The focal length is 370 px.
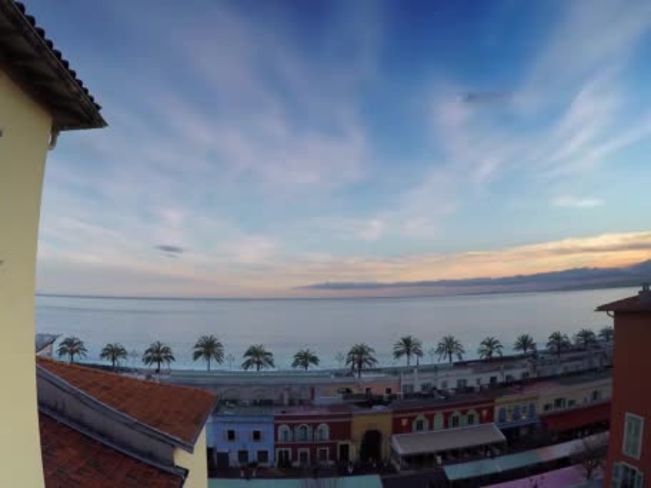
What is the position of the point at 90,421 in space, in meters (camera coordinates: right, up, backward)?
(-4.51, -3.40, -6.58)

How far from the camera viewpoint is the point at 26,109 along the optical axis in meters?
3.74

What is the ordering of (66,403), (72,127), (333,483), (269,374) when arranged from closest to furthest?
(72,127)
(66,403)
(333,483)
(269,374)

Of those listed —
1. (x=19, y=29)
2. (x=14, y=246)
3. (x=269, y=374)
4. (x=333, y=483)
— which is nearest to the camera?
(x=19, y=29)

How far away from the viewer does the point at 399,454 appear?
3179cm

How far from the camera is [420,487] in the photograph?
28.8 metres

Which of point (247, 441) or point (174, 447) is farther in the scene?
point (247, 441)

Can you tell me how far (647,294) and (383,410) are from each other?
2200 centimetres

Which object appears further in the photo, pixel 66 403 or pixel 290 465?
pixel 290 465

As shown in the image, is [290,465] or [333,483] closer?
[333,483]

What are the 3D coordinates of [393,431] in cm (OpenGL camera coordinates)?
(573, -1664, -3359)

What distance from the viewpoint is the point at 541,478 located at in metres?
30.2

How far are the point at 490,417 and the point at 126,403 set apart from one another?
38277 mm

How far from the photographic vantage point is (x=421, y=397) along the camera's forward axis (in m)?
37.4

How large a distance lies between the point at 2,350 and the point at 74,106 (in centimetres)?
285

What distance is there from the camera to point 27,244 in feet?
12.5

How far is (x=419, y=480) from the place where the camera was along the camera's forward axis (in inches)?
1173

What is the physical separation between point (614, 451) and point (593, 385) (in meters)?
31.2

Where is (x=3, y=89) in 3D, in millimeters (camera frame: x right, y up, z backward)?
(-3232, 1551, -3353)

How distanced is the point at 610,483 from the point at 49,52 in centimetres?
2463

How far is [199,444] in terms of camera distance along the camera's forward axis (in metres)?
9.26

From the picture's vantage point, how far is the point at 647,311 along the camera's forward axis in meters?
17.1

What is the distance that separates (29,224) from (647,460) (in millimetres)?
22696
